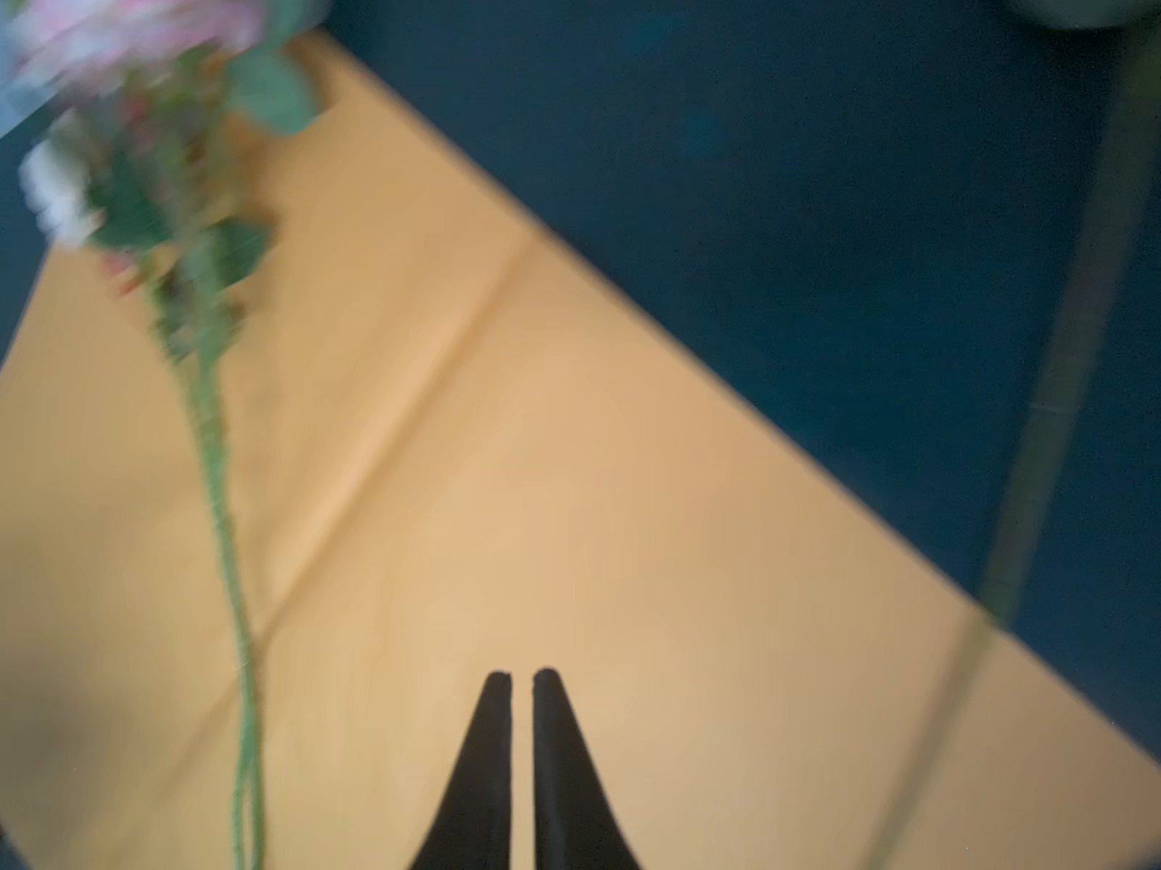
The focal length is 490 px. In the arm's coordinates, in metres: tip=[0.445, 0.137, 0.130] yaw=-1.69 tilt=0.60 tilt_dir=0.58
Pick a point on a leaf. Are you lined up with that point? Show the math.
Leaf: pixel (269, 85)
Spot straight below the gripper: (619, 547)
Offset right in the image ≈ -0.152 m
Offset up in the image ≈ 0.192 m
Image right, in the arm's axes = (cos(yaw), sin(yaw)) = (cos(-1.69), sin(-1.69)) = (-0.119, -0.993)
Image up, in the arm's axes = (-sin(yaw), cos(yaw)) = (0.993, -0.119)
Move = offset right × image right + offset up × image up = -0.152 × (-0.119, -0.993) + 0.192 × (0.993, -0.119) = (0.209, 0.128) m
Goal = tip + move = (0.445, 0.137) + (0.209, 0.128) = (0.654, 0.265) m
Length of the move = √(0.209² + 0.128²) = 0.245 m
Lined up (within 0.02 m)? 0.245 ≥ 0.02, so no
